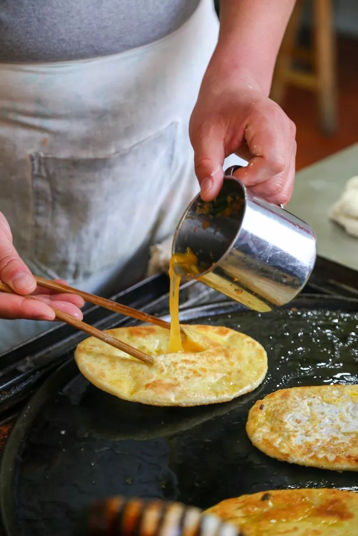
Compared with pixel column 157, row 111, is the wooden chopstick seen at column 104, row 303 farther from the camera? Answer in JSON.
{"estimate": false}
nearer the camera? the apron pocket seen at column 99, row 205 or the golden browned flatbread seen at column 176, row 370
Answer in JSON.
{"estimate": "golden browned flatbread"}
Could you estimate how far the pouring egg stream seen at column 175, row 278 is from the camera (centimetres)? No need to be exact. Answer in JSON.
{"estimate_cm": 81}
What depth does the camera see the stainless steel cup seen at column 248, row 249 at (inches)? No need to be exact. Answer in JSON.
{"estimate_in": 29}
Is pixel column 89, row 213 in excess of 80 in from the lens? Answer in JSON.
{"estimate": false}
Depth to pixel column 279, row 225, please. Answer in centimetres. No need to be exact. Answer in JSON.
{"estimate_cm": 76}
